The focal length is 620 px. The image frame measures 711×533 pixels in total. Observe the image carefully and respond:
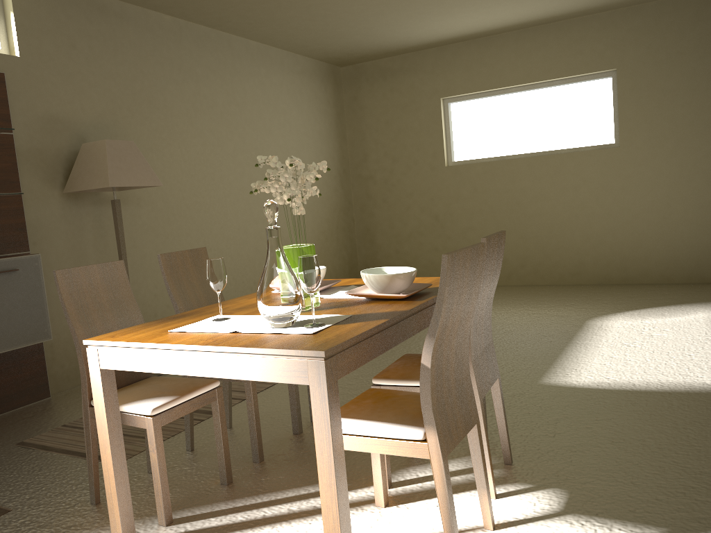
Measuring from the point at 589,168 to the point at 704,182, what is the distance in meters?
1.15

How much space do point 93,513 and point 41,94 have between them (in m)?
3.16

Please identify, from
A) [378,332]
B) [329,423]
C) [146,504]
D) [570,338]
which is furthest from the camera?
[570,338]

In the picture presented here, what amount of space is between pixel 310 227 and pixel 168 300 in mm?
2444

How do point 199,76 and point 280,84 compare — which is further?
point 280,84

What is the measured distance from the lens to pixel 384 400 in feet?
7.13

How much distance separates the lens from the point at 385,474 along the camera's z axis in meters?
2.41

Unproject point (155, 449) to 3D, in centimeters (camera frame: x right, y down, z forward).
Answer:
(-77, 70, 236)

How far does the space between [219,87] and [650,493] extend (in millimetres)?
5216

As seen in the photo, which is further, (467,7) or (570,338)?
(467,7)

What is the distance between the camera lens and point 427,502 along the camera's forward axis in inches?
94.6

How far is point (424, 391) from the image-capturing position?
6.10 ft

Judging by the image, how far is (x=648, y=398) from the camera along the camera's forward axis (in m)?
3.33

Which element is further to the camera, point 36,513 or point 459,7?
point 459,7

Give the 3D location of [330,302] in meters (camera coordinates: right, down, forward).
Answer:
(-0.10, 0.15, 2.52)

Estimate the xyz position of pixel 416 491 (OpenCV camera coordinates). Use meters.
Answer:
(0.25, 0.92, 2.50)

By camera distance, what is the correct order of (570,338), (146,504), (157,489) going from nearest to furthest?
(157,489)
(146,504)
(570,338)

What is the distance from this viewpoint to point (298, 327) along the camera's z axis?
2.03m

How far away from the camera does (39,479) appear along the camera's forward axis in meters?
2.96

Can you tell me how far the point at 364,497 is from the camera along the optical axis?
2.49 m

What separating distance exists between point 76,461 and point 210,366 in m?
1.72

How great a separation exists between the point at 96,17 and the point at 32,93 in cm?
93

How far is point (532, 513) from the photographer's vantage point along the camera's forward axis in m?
2.26
